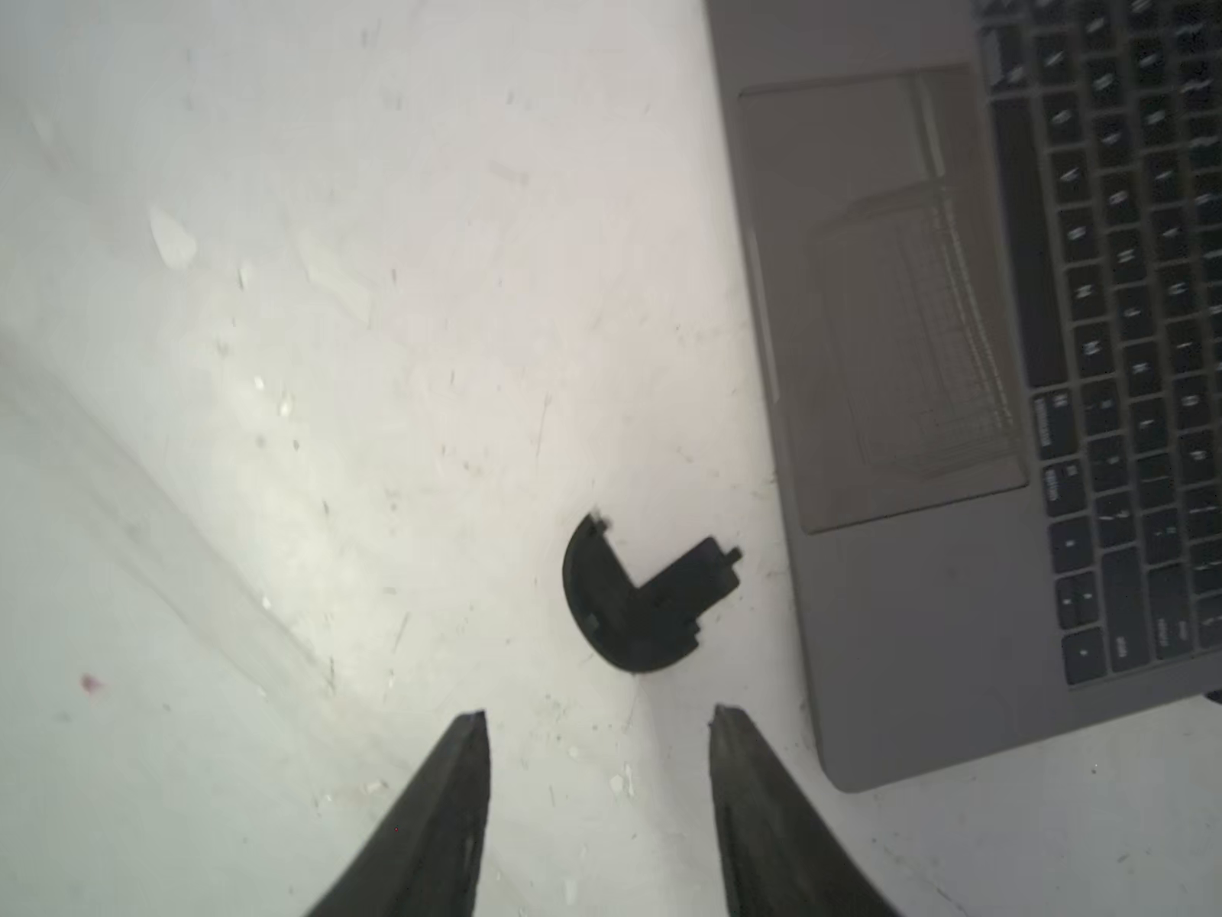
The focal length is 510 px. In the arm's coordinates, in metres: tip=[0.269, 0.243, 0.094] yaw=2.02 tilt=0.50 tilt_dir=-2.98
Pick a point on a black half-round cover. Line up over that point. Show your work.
Black half-round cover: at (632, 610)
Where the gripper would land: (561, 615)
Gap right in the picture: about 0.024 m
Gap up in the picture: about 0.002 m
Picture right, in the arm's axes = (cos(yaw), sin(yaw)) = (cos(2.02), sin(2.02)) = (-0.434, 0.901)
Picture up, in the arm's axes = (-sin(yaw), cos(yaw)) = (-0.901, -0.434)
Move = gap right * picture right + gap up * picture up = 0.024 * (-0.434, 0.901) + 0.002 * (-0.901, -0.434) = (-0.012, 0.021) m
Goal = tip + move = (0.269, 0.243) + (-0.012, 0.021) = (0.257, 0.264) m
Distance to move = sqrt((-0.012)^2 + 0.021^2) = 0.024 m
Lined up already (within 0.02 m)? 0.024 >= 0.02, so no
